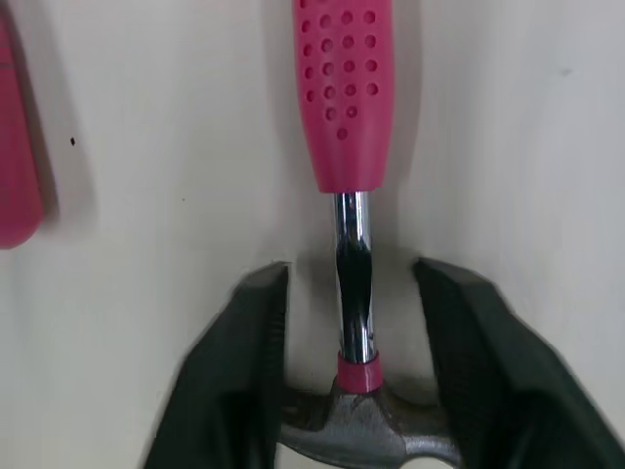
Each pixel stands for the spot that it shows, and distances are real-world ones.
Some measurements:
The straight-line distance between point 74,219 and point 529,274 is 12.9 centimetres.
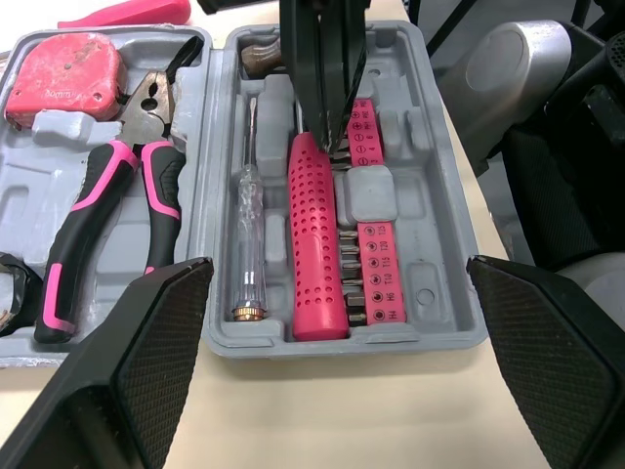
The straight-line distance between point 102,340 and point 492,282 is 8.1 centimetres.
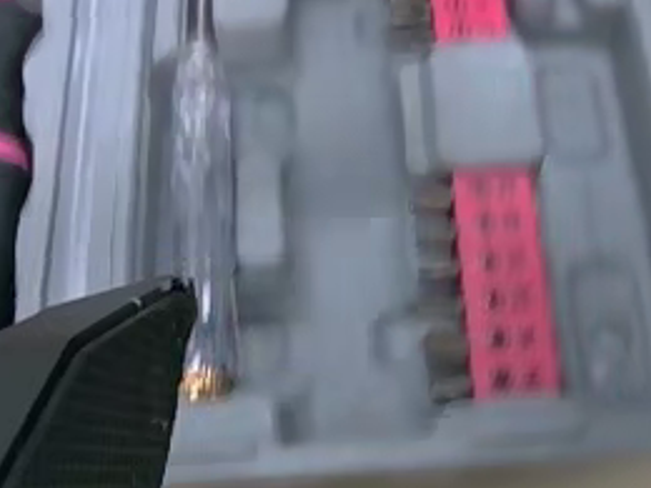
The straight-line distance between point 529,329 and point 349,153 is 5.1 centimetres.
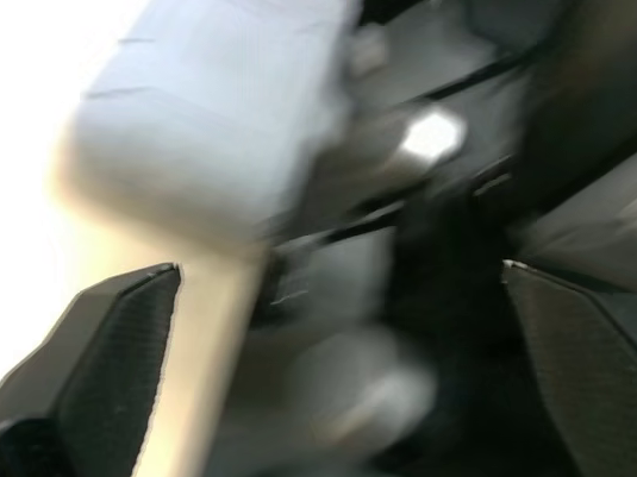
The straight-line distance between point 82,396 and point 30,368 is 0.8 centimetres.
